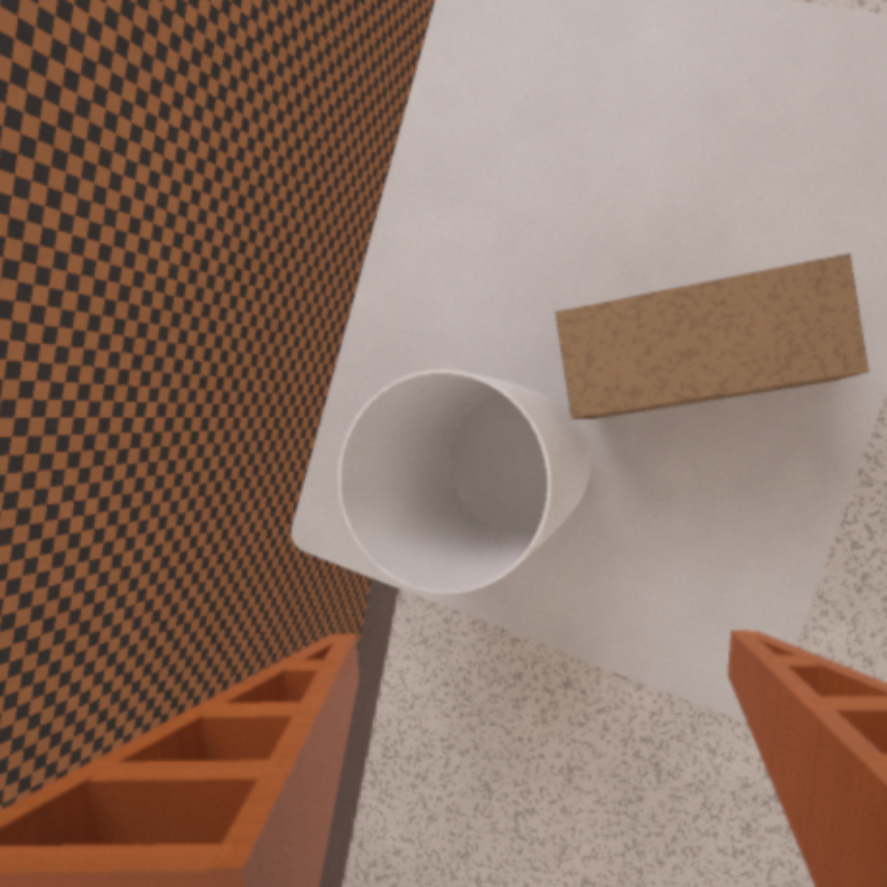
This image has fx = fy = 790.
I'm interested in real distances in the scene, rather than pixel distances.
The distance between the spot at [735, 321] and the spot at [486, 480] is 7.4 inches.
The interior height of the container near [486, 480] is 5.8 inches.
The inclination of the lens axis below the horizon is 71°.
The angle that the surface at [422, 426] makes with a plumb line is 2°.
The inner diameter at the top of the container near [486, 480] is 3.7 inches.
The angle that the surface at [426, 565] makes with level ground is 89°.
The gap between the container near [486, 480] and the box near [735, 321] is 0.3 inches.
